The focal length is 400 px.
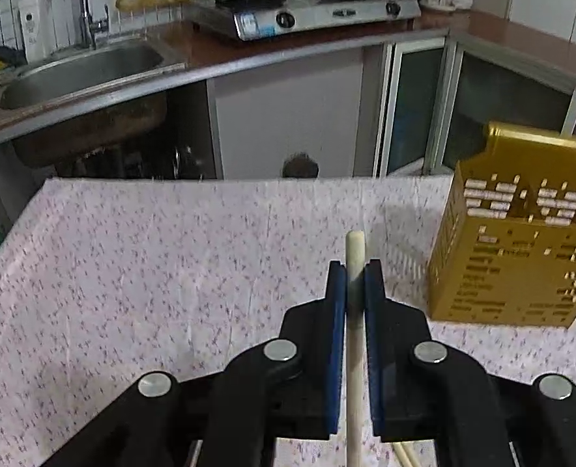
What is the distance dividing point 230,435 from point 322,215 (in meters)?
0.409

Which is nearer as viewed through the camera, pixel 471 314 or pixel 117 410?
pixel 117 410

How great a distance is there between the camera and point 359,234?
4.86 inches

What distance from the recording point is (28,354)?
31.2cm

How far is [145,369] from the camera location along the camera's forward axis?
316 mm

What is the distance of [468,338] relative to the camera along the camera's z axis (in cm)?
33.2

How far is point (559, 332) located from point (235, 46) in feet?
3.132

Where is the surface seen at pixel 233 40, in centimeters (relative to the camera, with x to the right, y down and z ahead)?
(-16.5, -52.4, 101.1)

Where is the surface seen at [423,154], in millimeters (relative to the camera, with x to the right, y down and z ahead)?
(569, -329, 1599)

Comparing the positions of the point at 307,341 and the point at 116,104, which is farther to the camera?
the point at 116,104

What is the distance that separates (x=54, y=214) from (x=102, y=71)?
58.9 cm

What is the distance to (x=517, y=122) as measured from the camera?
119.8 cm

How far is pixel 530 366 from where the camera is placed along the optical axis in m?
0.301

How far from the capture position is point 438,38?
1228 mm

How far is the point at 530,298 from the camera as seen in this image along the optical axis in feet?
1.017

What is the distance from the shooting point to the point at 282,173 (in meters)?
1.281

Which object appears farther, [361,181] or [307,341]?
[361,181]

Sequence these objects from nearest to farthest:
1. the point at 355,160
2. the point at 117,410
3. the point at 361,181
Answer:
1. the point at 117,410
2. the point at 361,181
3. the point at 355,160

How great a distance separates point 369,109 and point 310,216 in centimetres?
96.2

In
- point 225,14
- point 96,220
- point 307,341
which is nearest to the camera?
point 307,341

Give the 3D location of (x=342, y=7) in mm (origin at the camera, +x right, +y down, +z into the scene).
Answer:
(143, -659, 1036)

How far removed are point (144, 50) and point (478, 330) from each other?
105.1 centimetres

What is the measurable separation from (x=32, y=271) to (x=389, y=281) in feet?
1.272
